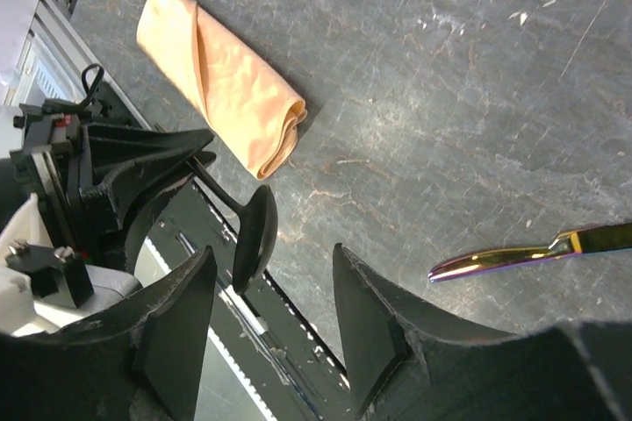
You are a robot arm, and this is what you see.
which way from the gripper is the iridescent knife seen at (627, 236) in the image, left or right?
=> Right.
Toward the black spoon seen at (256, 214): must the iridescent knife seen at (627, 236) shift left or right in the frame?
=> Left.
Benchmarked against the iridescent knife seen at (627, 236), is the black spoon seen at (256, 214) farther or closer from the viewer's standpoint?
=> Closer.
